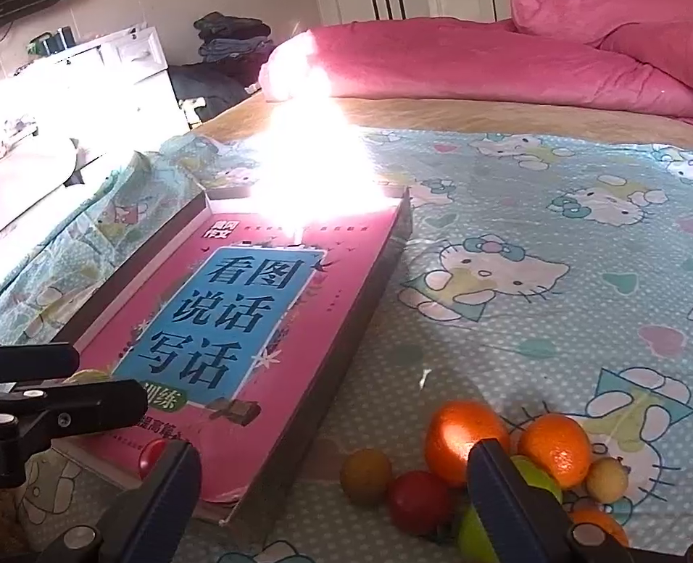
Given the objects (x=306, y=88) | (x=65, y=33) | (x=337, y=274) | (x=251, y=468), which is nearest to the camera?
(x=251, y=468)

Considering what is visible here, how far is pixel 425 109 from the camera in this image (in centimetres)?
66.7

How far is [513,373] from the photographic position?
0.24 meters

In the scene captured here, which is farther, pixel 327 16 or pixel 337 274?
pixel 327 16

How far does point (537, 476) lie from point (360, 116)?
0.62m

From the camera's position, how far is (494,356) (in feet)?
0.83

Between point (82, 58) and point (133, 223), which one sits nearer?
point (133, 223)

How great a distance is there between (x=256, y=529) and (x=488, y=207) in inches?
13.08

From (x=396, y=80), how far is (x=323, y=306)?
0.61m

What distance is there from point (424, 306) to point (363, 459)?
0.421 ft

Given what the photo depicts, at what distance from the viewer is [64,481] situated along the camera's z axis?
229 millimetres

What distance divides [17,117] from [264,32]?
1419 millimetres

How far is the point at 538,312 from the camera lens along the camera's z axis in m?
0.28

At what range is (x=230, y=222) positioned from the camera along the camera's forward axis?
1.431 ft

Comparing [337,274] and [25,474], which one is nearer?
[25,474]

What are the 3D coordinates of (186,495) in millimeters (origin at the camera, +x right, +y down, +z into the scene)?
(-40, 52, 96)

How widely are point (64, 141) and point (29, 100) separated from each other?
0.24 meters

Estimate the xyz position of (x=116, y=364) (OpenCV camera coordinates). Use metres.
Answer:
(-0.173, 0.059, 0.298)

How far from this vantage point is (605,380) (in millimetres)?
222

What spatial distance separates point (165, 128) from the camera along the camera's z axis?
153.3 centimetres

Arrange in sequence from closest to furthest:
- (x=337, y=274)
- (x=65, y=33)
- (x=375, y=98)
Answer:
(x=337, y=274) → (x=375, y=98) → (x=65, y=33)

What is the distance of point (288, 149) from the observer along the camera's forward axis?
23.61 inches

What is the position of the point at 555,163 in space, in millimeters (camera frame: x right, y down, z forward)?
(235, -138, 453)
